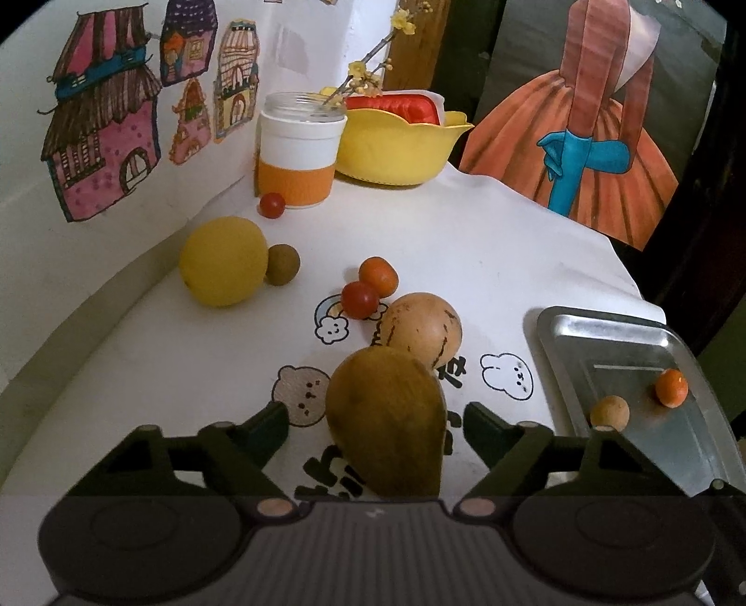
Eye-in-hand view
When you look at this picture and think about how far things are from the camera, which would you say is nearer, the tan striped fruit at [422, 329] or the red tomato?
The tan striped fruit
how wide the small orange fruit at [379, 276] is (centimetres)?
2.9 cm
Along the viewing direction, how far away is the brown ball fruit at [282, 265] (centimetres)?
22.9 cm
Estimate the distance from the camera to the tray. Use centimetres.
26.7 cm
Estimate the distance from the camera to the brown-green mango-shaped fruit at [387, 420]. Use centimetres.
12.4 cm
